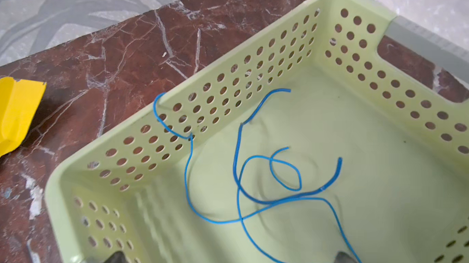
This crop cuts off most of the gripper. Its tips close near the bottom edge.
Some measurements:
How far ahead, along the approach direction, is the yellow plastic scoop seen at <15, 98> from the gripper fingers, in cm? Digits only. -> 20.3
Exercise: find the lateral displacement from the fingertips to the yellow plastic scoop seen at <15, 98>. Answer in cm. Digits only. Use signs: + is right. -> -26.2
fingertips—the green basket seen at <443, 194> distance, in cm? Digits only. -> 21.4
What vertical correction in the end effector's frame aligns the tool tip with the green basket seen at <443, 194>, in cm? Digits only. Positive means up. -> -4.8
